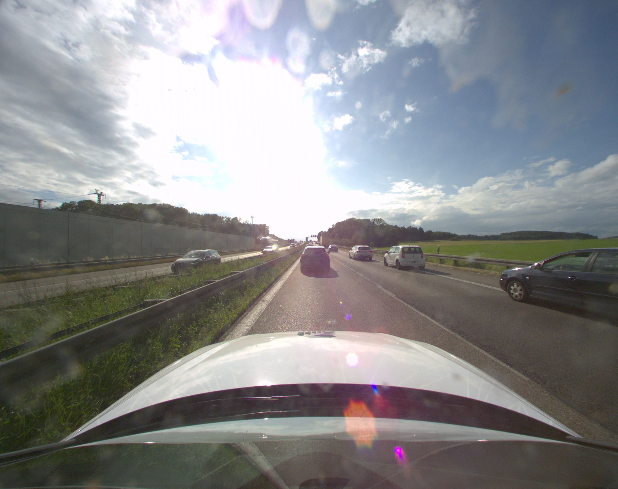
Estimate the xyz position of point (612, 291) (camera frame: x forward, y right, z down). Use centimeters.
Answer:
(422, 546, 86)

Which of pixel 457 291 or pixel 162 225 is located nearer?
pixel 457 291

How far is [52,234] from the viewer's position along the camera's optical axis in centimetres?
2228

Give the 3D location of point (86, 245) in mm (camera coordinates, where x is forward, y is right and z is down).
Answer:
(25645, -25142, 274)

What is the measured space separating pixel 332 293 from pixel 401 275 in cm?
544

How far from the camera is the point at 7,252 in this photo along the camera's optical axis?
19.0m

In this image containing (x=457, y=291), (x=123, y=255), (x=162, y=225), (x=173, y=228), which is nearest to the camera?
(x=457, y=291)

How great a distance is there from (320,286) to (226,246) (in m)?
64.5

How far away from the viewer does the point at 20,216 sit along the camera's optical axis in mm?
19862

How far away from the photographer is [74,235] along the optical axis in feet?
80.0

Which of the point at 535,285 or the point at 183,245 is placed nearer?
the point at 535,285

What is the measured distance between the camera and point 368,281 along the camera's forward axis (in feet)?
30.9

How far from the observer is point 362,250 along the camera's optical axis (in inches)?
863

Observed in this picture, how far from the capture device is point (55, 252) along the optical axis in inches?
886

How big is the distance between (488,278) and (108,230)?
37780 mm

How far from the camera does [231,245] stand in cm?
7205

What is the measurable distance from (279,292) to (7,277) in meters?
18.7

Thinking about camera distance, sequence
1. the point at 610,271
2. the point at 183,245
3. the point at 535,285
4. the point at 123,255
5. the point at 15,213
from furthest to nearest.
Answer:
the point at 183,245, the point at 123,255, the point at 15,213, the point at 535,285, the point at 610,271

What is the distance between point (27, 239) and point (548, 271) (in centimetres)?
3400

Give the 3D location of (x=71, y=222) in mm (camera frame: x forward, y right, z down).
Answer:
(24125, -25225, -2111)

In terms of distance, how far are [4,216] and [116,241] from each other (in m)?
11.0

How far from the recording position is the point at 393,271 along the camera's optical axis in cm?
1304

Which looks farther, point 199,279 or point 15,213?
point 15,213
